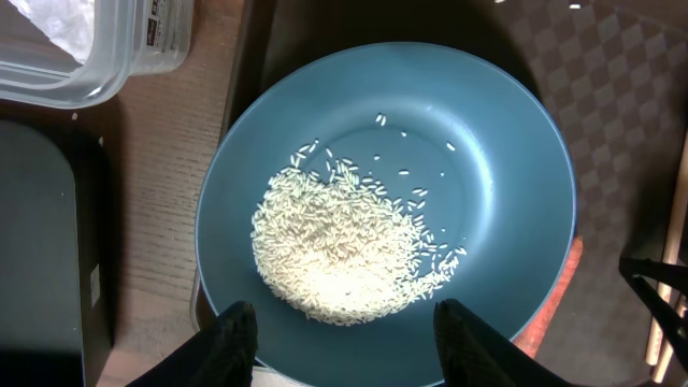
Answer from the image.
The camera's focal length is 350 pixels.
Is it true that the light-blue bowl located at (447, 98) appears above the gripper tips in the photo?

Yes.

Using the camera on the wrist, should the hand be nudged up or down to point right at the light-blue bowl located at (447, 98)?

Up.

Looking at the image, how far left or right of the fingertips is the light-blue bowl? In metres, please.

0.056 meters right.

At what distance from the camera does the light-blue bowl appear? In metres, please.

0.192 meters.

